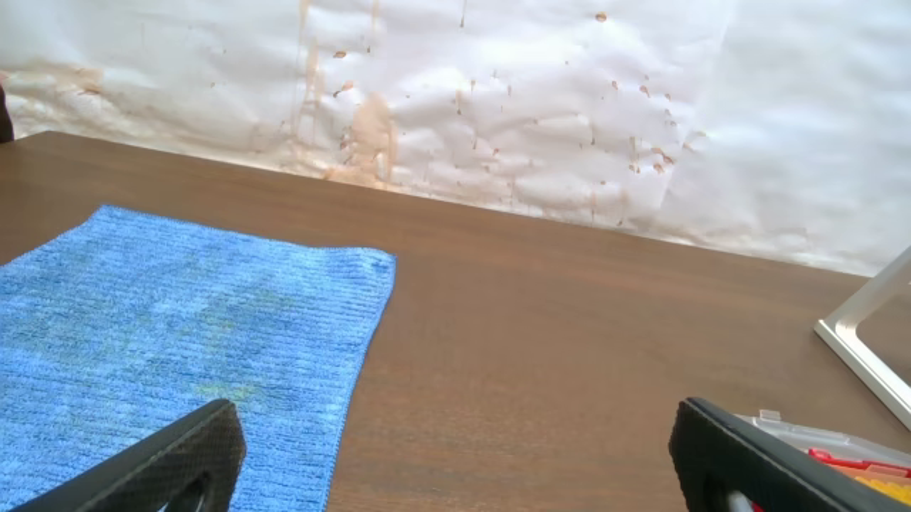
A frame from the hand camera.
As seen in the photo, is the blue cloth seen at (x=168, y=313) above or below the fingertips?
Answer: above
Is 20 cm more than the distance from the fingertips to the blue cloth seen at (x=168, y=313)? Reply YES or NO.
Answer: NO
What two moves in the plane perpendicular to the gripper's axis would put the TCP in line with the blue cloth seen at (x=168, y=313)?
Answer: left 22.4 cm, down 12.0 cm
